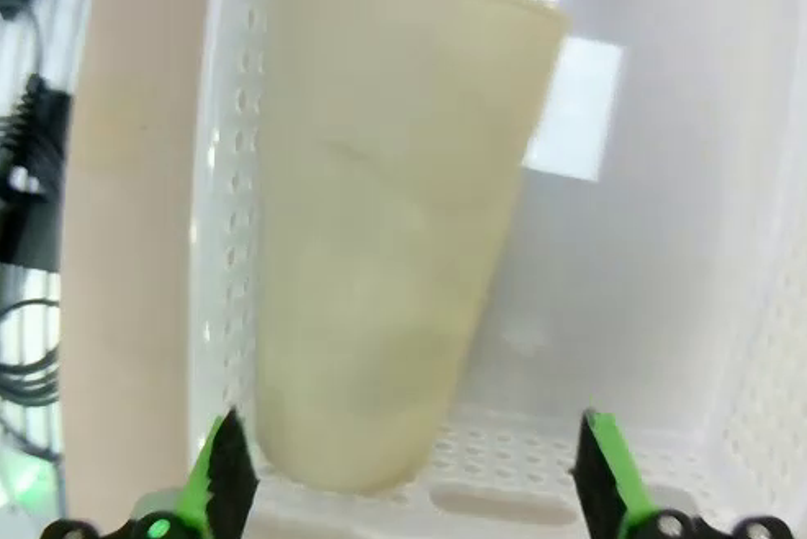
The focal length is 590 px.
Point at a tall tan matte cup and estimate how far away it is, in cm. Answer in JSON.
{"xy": [403, 97], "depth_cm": 12.9}
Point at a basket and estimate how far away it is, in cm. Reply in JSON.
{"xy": [706, 262], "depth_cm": 22.5}
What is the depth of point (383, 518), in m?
0.251
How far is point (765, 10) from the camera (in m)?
0.210
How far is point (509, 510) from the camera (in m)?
0.245
